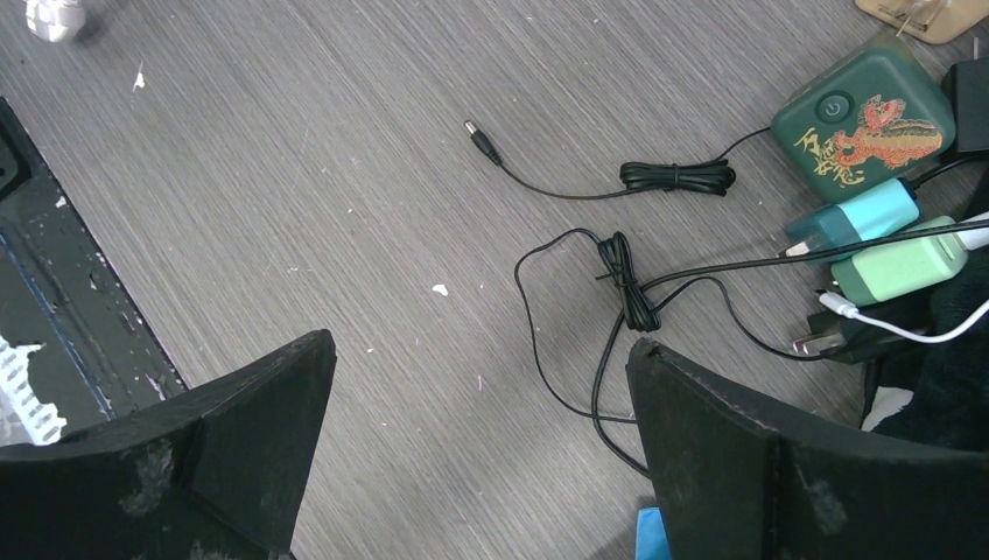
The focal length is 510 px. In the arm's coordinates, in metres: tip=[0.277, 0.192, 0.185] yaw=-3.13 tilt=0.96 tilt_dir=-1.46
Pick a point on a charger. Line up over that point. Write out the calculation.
Charger: pixel (869, 121)
Going straight down, the gripper lands at: (520, 336)
Gap right in the picture ≈ 0.166 m
Gap up in the picture ≈ 0.099 m
Picture right, in the arm's axes = (cos(yaw), sin(yaw)) = (cos(-3.13), sin(-3.13)) = (-1.000, -0.012)
Picture up, in the arm's axes = (-sin(yaw), cos(yaw)) = (0.012, -1.000)
Move = gap right · picture right + gap up · picture up = 0.166 · (-1.000, -0.012) + 0.099 · (0.012, -1.000) = (-0.165, -0.101) m
New position = tip + move = (0.277, 0.192) + (-0.165, -0.101) = (0.112, 0.091) m
Length of the move = √((-0.165)² + (-0.101)²) = 0.193 m
Lined up before moving (within 0.02 m)? 0.193 ≥ 0.02, so no
